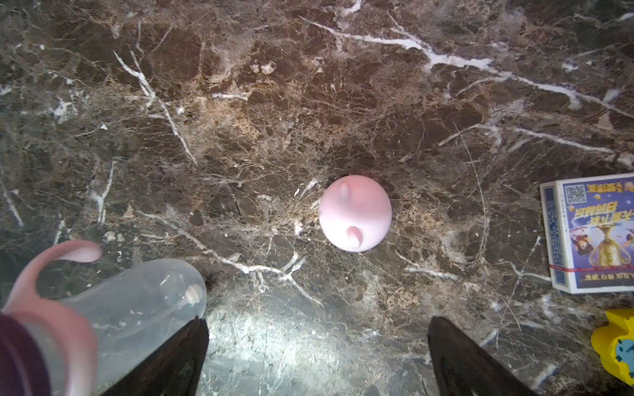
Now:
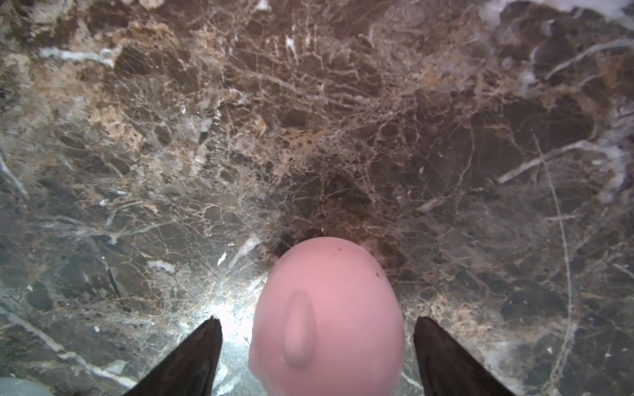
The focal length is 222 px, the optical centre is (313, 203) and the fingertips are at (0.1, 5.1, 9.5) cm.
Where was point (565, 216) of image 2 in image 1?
[475, 161]
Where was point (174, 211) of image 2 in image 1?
[273, 168]
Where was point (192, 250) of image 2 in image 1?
[281, 188]
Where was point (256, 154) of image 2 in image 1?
[315, 137]
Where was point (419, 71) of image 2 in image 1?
[394, 96]
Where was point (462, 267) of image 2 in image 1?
[424, 190]
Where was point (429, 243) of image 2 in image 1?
[405, 178]
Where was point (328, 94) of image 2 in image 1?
[351, 108]
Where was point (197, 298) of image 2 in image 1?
[283, 214]
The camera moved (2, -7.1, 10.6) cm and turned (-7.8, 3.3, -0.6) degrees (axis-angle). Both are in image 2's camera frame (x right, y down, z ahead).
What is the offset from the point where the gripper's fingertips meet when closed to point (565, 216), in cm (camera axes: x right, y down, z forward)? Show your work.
Match in image 1: (475, 161)
Lens distortion: small
Without the rotation = (475, 161) rotated by (7.8, -3.3, 0.6) degrees = (462, 133)
Shift in x = 462 - 565 = -103 px
Pixels from centre = 462 - 313 = 149 px
Depth = (focal length * move right - pixels from centre * move ahead) / shift = (222 * 2 - 149 * 10.6) / (-103) = (444 - 1579.4) / (-103) = -1135.4 / (-103) = 11.0 cm
Right of the camera = (x - centre x) * depth / focal length = (565 - 313) * 11.0 / 222 = 12.5 cm
Down from the camera = (y - centre y) * depth / focal length = (216 - 203) * 11.0 / 222 = 0.6 cm
Offset = (right, down, depth) - fingertips = (12.5, 0.6, 11.0) - (0.1, 5.1, 9.5) = (12.4, -4.5, 1.5) cm
Would the fingertips close on that exact spot? no
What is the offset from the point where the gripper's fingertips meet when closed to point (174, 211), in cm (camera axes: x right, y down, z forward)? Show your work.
Match in image 1: (273, 168)
Lens distortion: small
Without the rotation = (273, 168) rotated by (7.8, -3.3, 0.6) degrees = (259, 135)
Shift in x = 259 - 174 = 85 px
Pixels from centre = 259 - 313 = -54 px
Depth = (focal length * move right - pixels from centre * move ahead) / shift = (222 * 2 - (-54) * 10.6) / 85 = (444 - (-572.4)) / 85 = 1016.4 / 85 = 12.0 cm
Right of the camera = (x - centre x) * depth / focal length = (174 - 313) * 12.0 / 222 = -7.5 cm
Down from the camera = (y - centre y) * depth / focal length = (211 - 203) * 12.0 / 222 = 0.4 cm
Offset = (right, down, depth) - fingertips = (-7.5, 0.4, 12.0) - (0.1, 5.1, 9.5) = (-7.6, -4.7, 2.5) cm
Would the fingertips close on that exact spot? no
